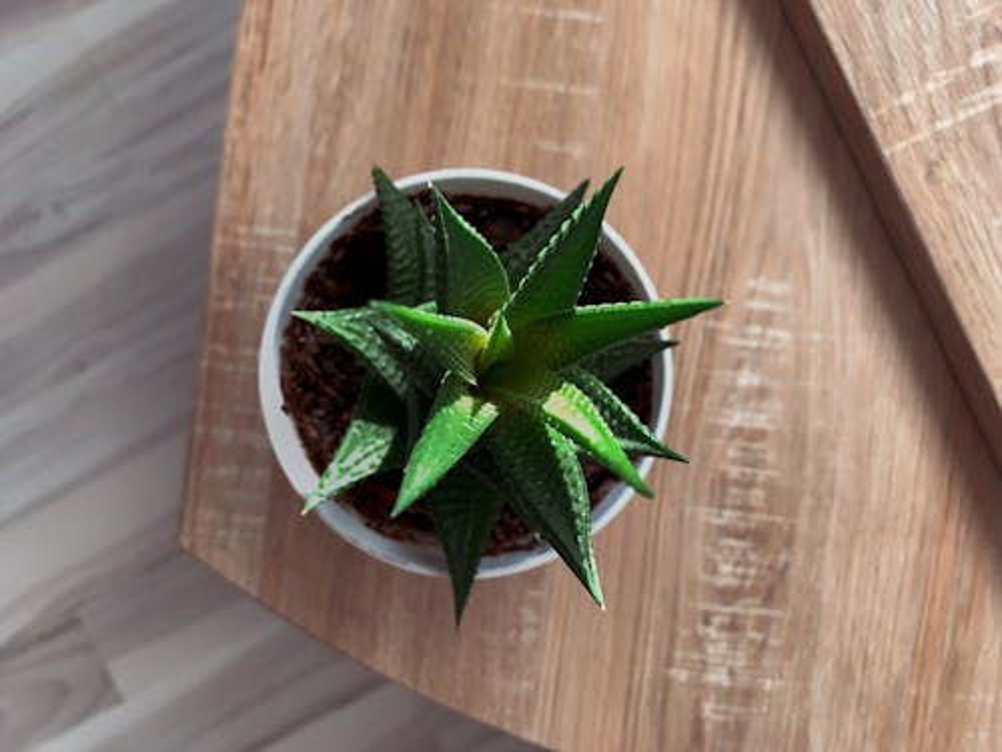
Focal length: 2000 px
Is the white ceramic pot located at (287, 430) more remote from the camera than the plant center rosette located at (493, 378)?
Yes

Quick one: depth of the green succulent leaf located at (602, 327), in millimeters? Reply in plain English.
The green succulent leaf located at (602, 327) has a depth from the camera of 391 mm.

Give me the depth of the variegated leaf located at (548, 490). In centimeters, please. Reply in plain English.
The variegated leaf located at (548, 490) appears at a camera distance of 40.5 cm.

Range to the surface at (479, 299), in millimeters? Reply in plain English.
Relative to the camera, the surface at (479, 299) sits at a depth of 416 mm.

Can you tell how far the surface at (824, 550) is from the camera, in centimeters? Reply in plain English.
In camera coordinates, the surface at (824, 550) has a depth of 53.0 cm.

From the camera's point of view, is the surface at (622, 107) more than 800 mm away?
No

